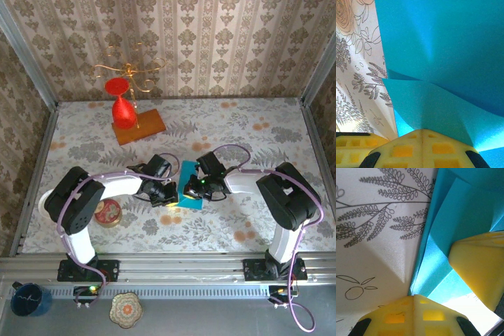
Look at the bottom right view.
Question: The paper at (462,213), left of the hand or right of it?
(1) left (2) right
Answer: (2)

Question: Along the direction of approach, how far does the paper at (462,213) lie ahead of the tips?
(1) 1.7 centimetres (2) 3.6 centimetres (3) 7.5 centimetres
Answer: (1)

